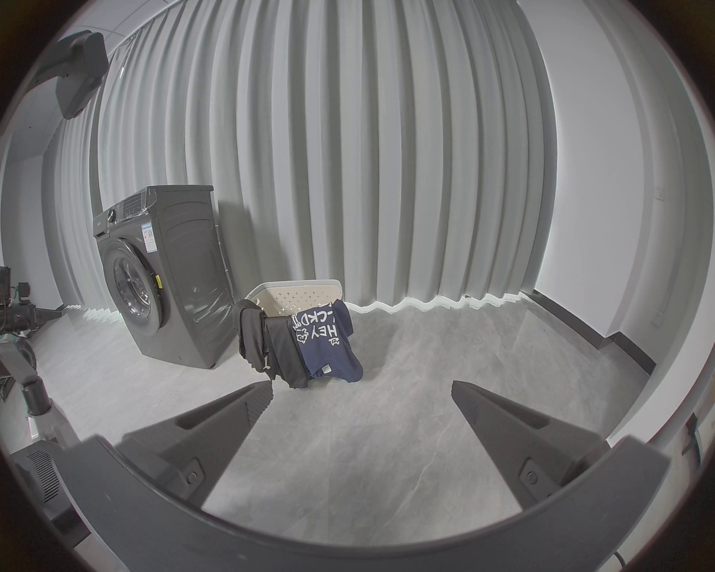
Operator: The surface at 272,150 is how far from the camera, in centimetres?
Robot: 90.8 centimetres
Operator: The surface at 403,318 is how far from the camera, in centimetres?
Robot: 116.8 centimetres
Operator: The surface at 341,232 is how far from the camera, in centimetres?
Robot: 111.1 centimetres
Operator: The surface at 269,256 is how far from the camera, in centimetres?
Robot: 110.9 centimetres
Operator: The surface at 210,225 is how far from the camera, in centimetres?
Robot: 80.2 centimetres
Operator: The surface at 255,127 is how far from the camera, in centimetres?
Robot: 79.4 centimetres
